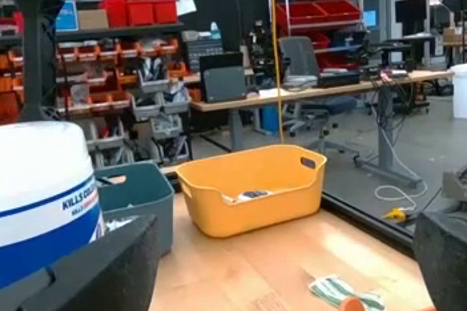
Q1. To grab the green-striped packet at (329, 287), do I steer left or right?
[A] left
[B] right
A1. B

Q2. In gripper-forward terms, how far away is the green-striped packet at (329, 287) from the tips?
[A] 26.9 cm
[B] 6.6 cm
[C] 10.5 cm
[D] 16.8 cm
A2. A

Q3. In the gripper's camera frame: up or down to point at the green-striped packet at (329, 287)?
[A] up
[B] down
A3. B

